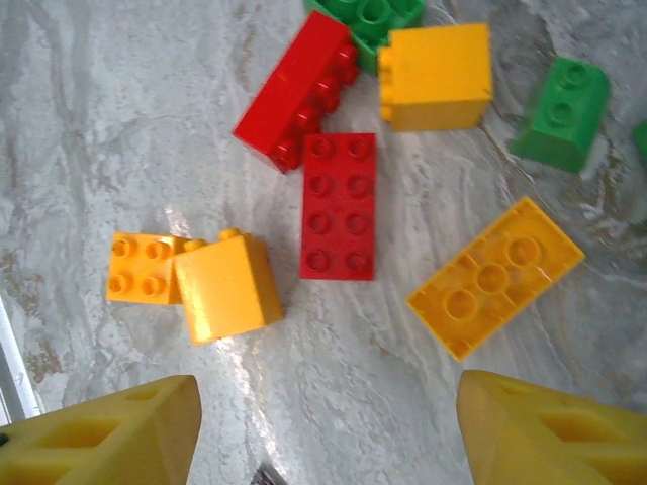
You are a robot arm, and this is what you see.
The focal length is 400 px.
in gripper-cam coordinates, is the green brick at x=561, y=112 an up move or a down move?
Answer:
Up
How far must the fingertips go to be at the flat red brick at x=340, y=205?
Answer:
9.1 cm
Which of the upside-down orange brick at x=495, y=279 and the small orange brick at x=140, y=268 sits nearer to my fingertips?
Answer:
The upside-down orange brick
What side-to-side motion aligns the claw with the green brick at x=561, y=112?
Answer:
Right 9.0 cm
In the eye-in-hand camera, how far vertically is the long red brick at x=297, y=90 from the gripper's approach line?
Answer:
Up 5.9 cm
Left or right: where is the orange block relative to the jaws?
Answer:
Left
How far must I translate sideways so my jaws align with the long red brick at x=297, y=90?
Answer:
Left 1.2 cm
